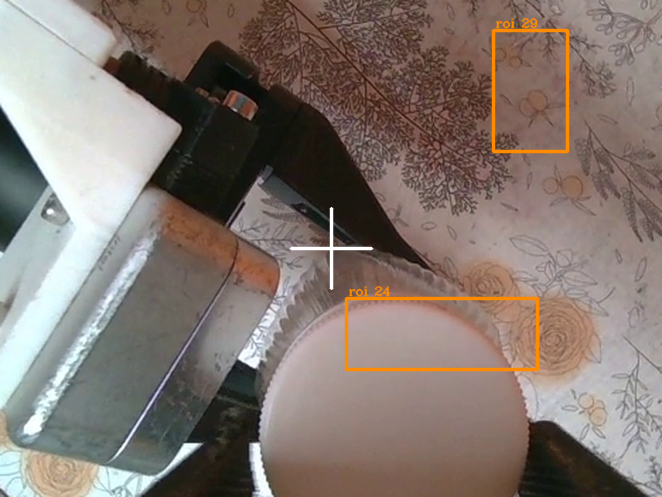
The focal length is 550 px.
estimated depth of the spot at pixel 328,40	285 mm
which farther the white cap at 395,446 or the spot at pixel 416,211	the spot at pixel 416,211
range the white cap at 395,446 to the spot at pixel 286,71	237 mm
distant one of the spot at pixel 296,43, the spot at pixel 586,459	the spot at pixel 296,43
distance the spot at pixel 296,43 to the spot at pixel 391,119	62 mm
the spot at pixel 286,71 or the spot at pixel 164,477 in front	the spot at pixel 164,477
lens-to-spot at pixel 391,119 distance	282 mm
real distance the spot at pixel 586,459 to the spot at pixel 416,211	214 mm
